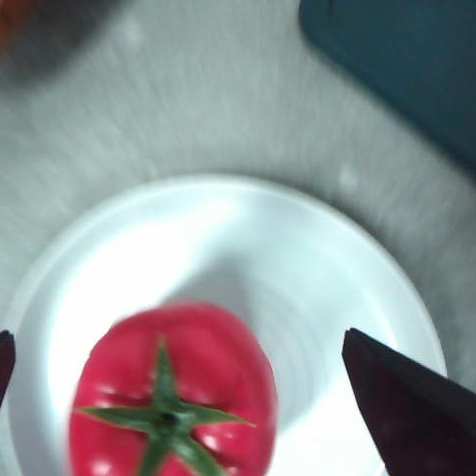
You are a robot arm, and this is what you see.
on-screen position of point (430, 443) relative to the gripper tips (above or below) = below
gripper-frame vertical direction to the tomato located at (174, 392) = down
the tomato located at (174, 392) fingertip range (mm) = 26
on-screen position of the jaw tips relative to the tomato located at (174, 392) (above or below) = above
